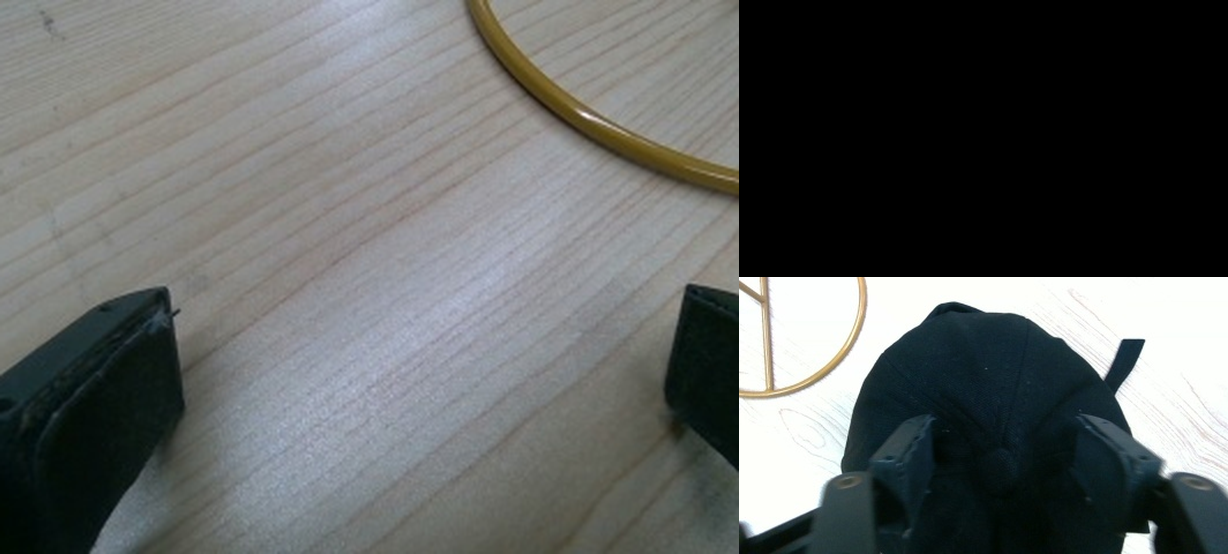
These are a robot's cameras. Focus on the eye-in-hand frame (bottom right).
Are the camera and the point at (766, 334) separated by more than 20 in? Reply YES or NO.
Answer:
NO
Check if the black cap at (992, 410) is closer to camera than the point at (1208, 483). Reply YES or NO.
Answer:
NO
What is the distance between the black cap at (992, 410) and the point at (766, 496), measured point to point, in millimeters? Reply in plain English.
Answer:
The distance of the black cap at (992, 410) from the point at (766, 496) is about 200 mm.
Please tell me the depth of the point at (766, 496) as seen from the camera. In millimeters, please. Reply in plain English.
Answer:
The distance from the camera to the point at (766, 496) is 190 mm.
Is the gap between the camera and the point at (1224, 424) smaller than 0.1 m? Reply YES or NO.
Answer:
NO
